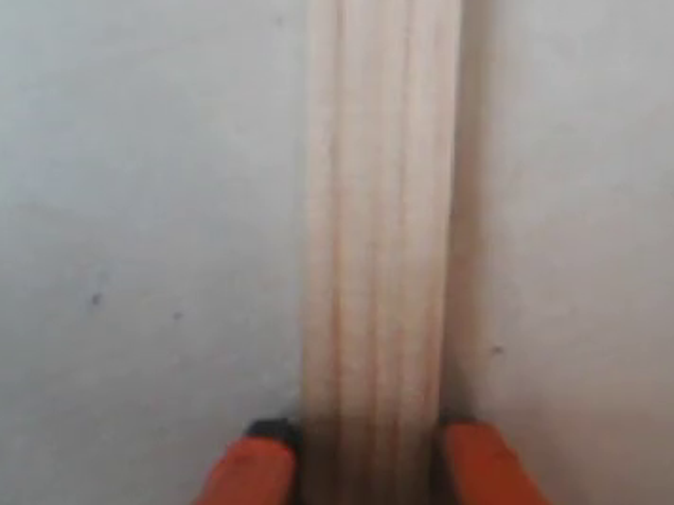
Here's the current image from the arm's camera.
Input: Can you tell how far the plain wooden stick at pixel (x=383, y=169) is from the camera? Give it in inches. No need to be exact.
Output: ~4in
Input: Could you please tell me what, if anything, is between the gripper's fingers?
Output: A plain wooden stick
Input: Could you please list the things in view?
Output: Wooden stick, two gripper fingers, speckled light surface
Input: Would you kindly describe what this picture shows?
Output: A blurry close-up shows a pale wooden stick with lengthwise grain running between two orange-and-black gripper fingers, over a light greyish surface with a few dark specks.
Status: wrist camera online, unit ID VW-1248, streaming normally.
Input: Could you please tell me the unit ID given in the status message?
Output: VW-1248
